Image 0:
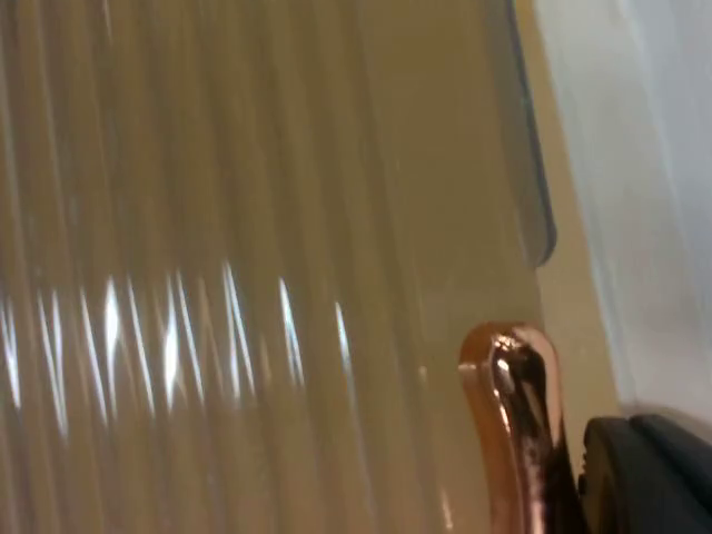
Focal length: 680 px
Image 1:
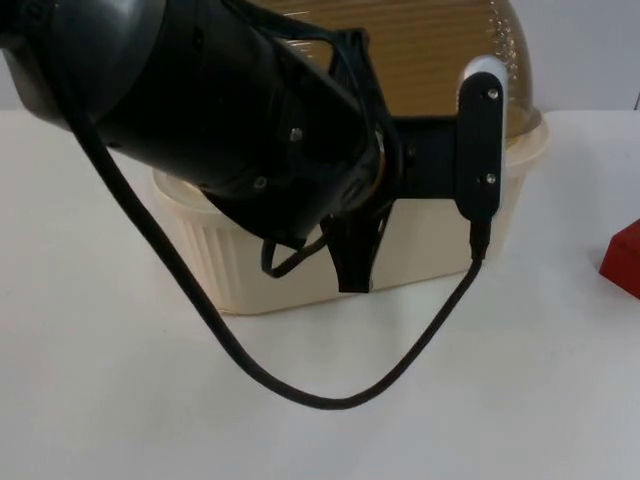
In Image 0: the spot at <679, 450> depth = 4 inches
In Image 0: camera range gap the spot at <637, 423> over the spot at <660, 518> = 1 inch
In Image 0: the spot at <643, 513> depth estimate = 3 inches
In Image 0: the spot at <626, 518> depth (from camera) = 4 inches
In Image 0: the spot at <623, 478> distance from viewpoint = 4 inches
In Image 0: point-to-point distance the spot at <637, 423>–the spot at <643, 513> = 1 inch
